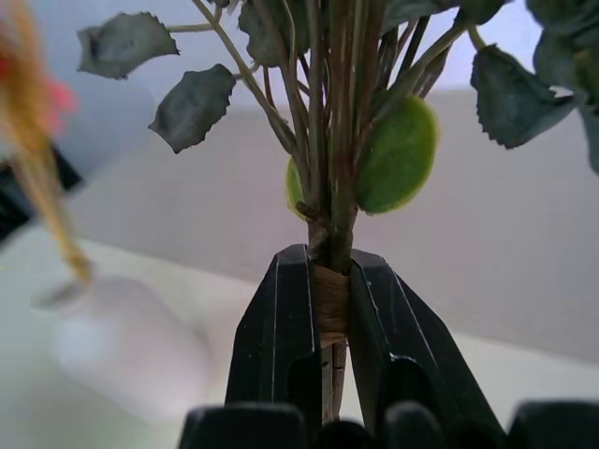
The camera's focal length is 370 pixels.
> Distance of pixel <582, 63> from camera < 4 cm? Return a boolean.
False
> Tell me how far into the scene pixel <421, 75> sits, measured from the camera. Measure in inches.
The camera is 3.2 in from pixel <421, 75>.
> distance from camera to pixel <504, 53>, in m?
Maybe 0.083 m.
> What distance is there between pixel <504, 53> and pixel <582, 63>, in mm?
Looks like 17 mm.
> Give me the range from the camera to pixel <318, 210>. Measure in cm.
Maybe 8.7 cm.
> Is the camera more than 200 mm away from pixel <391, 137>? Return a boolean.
False
